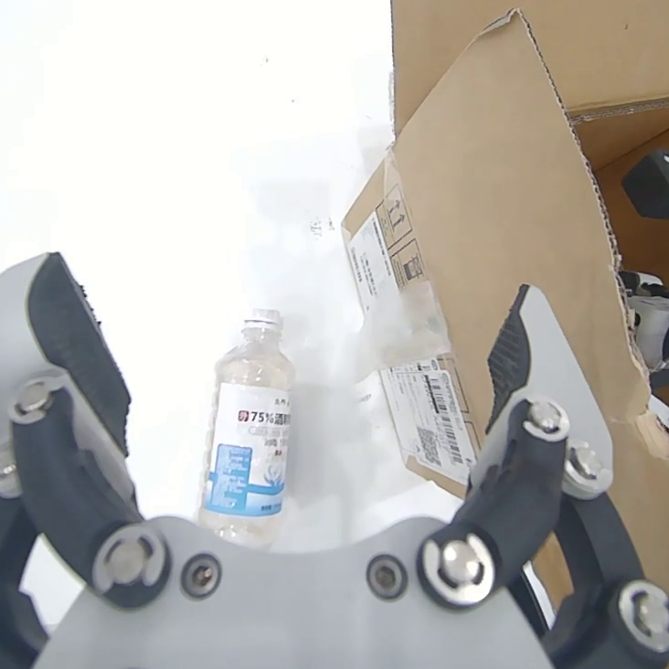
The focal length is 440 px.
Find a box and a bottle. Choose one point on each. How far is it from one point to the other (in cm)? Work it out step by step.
Box: pixel (494, 188), depth ≈ 20.4 cm
Bottle: pixel (243, 486), depth ≈ 32.5 cm
Offset in the image plane ≈ 24.2 cm
Depth offset = 32.5 − 20.4 = 12.1 cm
Distance = √(offset in the image plane² + depth offset²) = √(24.2² + 12.1²) = 27.1 cm
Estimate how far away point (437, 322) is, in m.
0.268
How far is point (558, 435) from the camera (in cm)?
8.1
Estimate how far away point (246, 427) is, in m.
0.352
